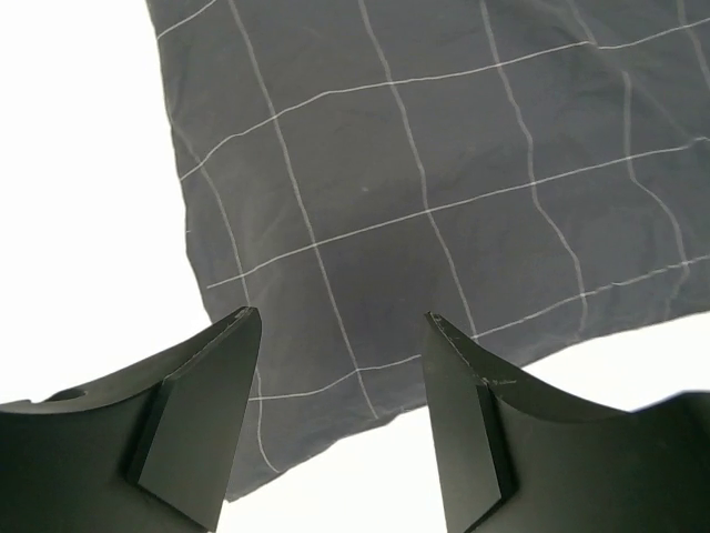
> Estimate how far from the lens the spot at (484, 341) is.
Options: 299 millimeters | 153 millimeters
299 millimeters
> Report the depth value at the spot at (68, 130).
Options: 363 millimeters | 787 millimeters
363 millimeters
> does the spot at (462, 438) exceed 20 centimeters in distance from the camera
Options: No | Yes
No
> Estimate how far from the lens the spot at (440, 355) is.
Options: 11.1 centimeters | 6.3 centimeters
11.1 centimeters
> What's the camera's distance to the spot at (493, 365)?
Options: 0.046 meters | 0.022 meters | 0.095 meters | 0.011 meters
0.095 meters
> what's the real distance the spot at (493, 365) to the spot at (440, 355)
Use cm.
1.8 centimeters.
